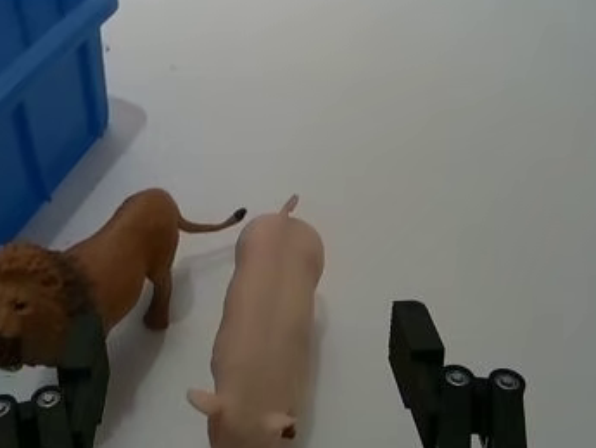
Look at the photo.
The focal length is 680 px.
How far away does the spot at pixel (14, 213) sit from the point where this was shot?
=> 26.6 centimetres.
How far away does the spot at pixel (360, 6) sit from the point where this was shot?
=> 42.1 centimetres.
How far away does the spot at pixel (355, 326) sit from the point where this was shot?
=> 26.1 centimetres.
